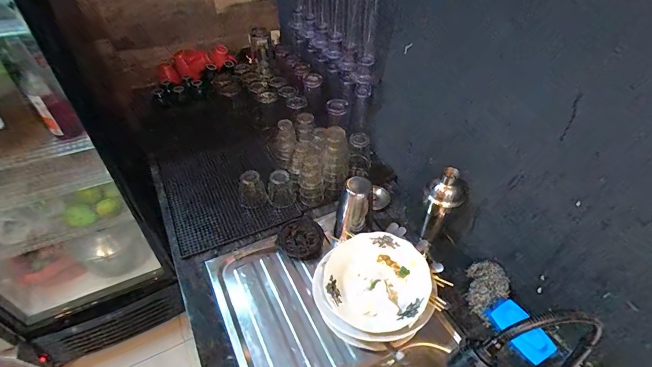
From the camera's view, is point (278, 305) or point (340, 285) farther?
point (278, 305)

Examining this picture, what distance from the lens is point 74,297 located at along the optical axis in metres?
1.264

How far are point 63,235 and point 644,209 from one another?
4.707 ft

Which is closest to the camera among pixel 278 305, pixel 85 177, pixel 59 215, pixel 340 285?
pixel 340 285

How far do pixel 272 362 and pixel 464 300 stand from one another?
0.400 m

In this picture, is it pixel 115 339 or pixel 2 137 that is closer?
pixel 2 137

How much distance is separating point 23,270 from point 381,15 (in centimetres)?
143.1

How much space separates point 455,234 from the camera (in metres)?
0.825

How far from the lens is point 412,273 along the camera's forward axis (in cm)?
61.1

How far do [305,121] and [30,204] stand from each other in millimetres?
853

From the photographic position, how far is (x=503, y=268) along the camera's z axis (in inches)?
27.78

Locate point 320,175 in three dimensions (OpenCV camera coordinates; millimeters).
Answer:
(-15, -19, 832)

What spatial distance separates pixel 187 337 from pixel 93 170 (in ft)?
2.906

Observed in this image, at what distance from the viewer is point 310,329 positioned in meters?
0.664

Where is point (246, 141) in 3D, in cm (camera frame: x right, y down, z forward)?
(-26.9, -14.0, 114.4)

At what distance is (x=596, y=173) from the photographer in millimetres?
497

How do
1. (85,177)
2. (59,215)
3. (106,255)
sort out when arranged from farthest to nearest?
(106,255) > (59,215) > (85,177)

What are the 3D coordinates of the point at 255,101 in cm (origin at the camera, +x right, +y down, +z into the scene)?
(-21.3, -24.8, 102.8)

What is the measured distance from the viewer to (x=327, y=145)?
2.586ft

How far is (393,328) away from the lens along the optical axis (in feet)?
1.807

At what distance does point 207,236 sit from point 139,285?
0.668m

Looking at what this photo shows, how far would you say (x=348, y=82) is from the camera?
38.08 inches

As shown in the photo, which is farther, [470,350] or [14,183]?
[14,183]
